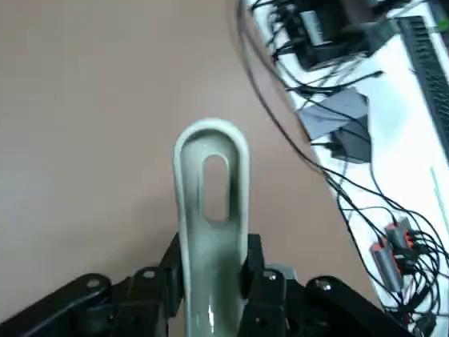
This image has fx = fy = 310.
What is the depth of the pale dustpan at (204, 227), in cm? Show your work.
True size ≈ 2.8 cm
Endpoints: (179, 227), (247, 227)
Size in pixels = 247 − 179 = 68 px
Depth = focal length × true size ÷ size in pixels = 310 × 2.8 ÷ 68 = 12.8 cm
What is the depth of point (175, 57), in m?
0.497
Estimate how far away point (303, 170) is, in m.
0.584
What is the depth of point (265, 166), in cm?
54.2
